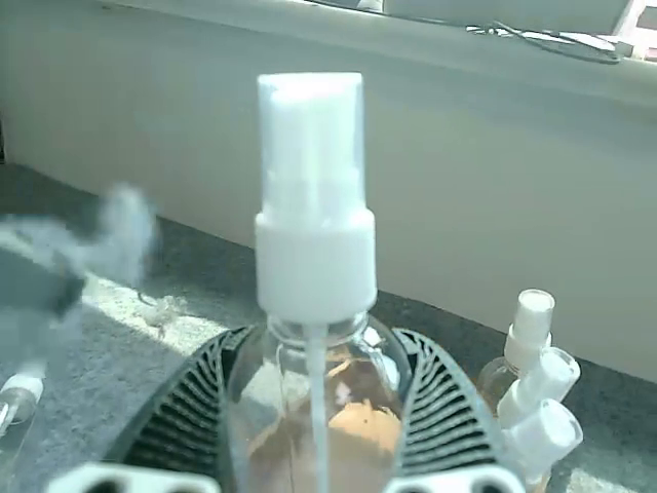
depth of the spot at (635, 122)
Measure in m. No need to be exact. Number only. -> 0.36
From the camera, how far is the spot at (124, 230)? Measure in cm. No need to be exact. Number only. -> 55
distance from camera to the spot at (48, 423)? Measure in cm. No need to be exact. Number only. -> 30
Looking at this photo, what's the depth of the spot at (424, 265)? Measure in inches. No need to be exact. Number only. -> 19
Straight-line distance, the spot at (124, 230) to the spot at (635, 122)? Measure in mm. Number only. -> 523
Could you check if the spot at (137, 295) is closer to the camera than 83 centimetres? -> yes
